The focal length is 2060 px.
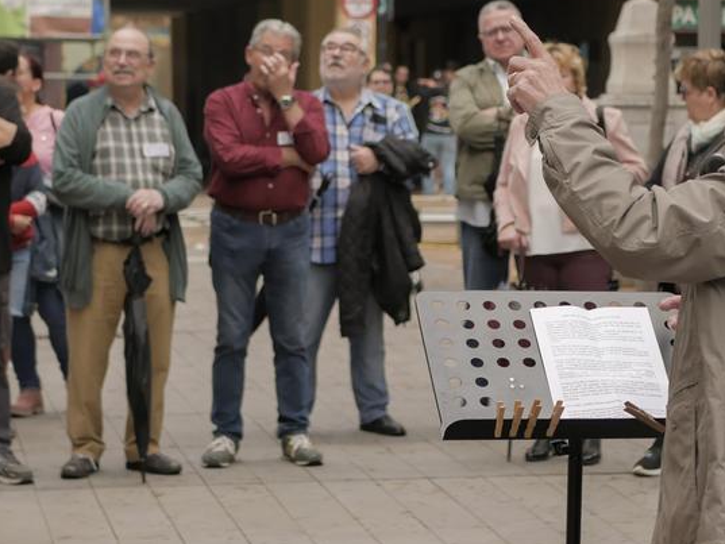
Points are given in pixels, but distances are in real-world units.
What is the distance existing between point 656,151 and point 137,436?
8.53 meters

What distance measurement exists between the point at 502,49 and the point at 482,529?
2464mm

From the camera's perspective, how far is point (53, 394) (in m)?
11.5

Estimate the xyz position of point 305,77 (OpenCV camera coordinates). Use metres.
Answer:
(-0.92, -3.16, 33.64)

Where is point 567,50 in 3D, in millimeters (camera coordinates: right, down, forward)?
(907, -980, 9080)

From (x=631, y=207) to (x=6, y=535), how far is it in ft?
14.8

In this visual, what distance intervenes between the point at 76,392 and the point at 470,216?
7.45 ft

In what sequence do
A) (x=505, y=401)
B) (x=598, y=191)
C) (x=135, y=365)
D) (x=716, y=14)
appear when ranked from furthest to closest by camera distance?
(x=716, y=14)
(x=135, y=365)
(x=505, y=401)
(x=598, y=191)

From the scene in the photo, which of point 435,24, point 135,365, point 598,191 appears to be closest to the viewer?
point 598,191

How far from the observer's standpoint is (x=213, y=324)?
15.0 meters

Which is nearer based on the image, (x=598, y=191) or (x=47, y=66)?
(x=598, y=191)

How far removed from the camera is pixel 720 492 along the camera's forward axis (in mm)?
3861

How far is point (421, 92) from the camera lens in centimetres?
3156

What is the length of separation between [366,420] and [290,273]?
1.13 meters

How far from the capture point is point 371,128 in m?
10.0

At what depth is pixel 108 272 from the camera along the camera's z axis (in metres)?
8.84

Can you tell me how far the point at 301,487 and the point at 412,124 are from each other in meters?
2.25

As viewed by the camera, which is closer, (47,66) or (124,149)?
(124,149)

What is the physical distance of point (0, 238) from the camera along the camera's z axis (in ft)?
28.6

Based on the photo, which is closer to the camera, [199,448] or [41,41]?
[199,448]

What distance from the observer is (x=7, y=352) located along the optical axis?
29.7 ft

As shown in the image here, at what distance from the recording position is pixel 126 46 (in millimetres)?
8864

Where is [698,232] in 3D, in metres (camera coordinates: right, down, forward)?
(0.62, -0.07, 3.76)
